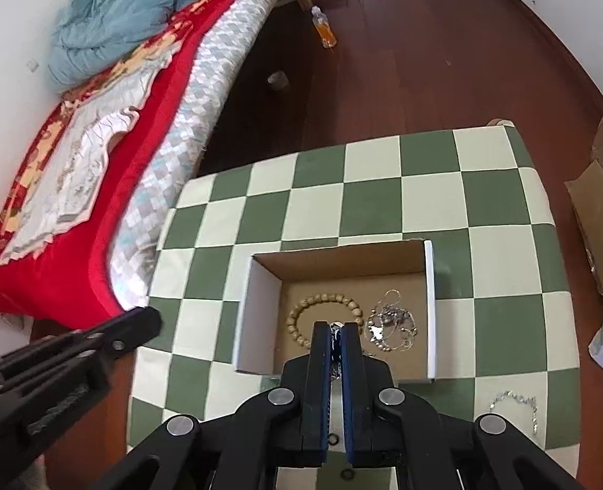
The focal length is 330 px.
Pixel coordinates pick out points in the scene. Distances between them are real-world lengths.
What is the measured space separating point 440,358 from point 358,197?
0.721ft

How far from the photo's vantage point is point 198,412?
361mm

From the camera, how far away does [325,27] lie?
1346 mm

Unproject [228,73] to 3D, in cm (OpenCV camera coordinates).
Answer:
(-21.9, -48.4, 82.0)

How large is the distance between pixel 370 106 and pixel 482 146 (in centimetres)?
84.8

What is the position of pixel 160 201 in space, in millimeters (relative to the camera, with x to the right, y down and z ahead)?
(-282, -86, 602)

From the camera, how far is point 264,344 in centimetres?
33.8

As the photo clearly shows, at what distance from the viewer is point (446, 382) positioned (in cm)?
27.1

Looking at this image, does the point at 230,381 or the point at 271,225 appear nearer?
the point at 230,381

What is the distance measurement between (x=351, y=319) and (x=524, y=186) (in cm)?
26.2

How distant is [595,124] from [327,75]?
1128 mm

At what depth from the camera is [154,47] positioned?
118.1cm

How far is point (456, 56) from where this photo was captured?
1084mm

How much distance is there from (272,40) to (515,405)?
2087 millimetres

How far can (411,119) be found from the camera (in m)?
1.017

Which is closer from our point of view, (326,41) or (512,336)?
(512,336)

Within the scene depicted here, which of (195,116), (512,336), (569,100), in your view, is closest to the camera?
(512,336)

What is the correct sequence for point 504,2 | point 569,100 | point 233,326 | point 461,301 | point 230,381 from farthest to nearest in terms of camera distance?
point 504,2 > point 569,100 > point 233,326 > point 230,381 > point 461,301

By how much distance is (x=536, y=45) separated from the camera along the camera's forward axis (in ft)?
3.136

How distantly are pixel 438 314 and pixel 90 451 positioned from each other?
4.748 feet

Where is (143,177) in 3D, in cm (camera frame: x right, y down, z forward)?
(-33.1, -13.9, 61.1)

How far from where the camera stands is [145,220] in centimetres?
57.4

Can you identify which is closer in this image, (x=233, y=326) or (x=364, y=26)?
(x=233, y=326)
